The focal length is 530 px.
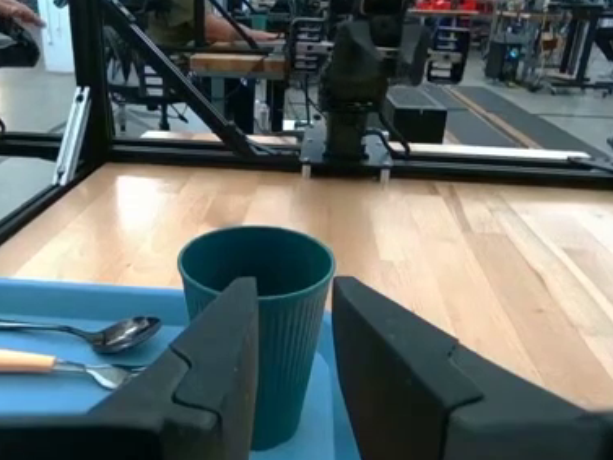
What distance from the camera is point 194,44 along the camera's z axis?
183.5 centimetres

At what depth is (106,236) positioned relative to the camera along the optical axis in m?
0.53

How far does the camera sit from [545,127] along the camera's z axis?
141.79 inches

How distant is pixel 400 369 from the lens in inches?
2.88

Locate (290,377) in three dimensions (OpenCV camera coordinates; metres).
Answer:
(-0.009, 0.075, 0.272)

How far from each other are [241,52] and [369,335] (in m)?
1.87

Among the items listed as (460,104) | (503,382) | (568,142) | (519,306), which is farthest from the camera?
(460,104)

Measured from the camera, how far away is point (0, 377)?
0.33m

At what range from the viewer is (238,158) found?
29.31 inches

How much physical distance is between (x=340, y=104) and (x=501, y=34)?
4498 millimetres

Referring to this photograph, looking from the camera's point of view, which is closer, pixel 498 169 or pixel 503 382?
pixel 503 382

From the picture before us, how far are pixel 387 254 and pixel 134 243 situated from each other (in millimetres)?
254

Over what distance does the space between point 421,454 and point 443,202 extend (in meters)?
0.62

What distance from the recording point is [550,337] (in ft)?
1.37

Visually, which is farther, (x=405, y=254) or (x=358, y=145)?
(x=358, y=145)

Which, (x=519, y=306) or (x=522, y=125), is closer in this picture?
(x=519, y=306)

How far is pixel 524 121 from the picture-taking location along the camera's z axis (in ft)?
12.18

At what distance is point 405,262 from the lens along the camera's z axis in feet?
1.69

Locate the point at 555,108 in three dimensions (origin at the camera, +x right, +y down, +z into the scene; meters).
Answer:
(1.859, -0.922, 4.127)

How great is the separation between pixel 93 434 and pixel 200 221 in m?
0.56

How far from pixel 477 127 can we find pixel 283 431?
3.47m

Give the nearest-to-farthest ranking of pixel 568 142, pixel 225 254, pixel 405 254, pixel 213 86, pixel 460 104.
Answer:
pixel 225 254
pixel 405 254
pixel 213 86
pixel 568 142
pixel 460 104

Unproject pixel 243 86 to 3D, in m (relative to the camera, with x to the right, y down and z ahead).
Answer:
(-0.234, -0.523, 1.900)
